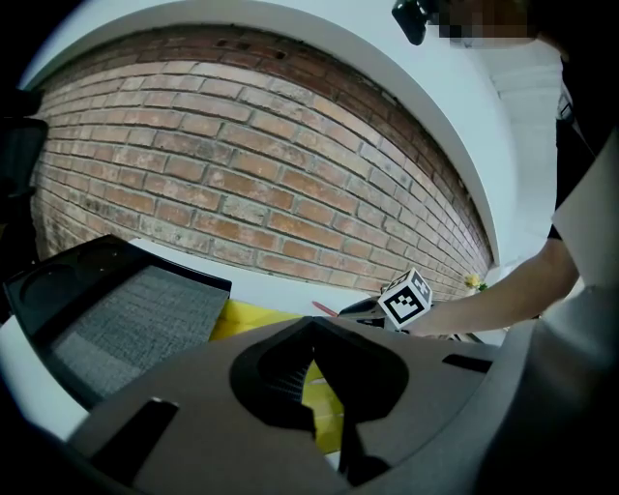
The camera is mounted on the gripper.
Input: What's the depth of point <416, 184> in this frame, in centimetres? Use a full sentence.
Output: Looking through the camera, point <416, 184> is about 46.1 centimetres away.
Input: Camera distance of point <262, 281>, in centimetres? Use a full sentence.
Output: Measured from the camera, point <262, 281> is 37.3 centimetres away.
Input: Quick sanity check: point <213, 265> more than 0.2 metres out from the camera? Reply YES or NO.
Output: YES.
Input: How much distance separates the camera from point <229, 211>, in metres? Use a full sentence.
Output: Point <229, 211> appears at a camera distance of 0.336 metres.
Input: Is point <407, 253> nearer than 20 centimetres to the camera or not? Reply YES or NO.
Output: NO.
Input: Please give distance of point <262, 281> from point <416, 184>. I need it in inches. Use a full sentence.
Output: In the real scene, point <262, 281> and point <416, 184> are separated by 25.0 inches, point to point.
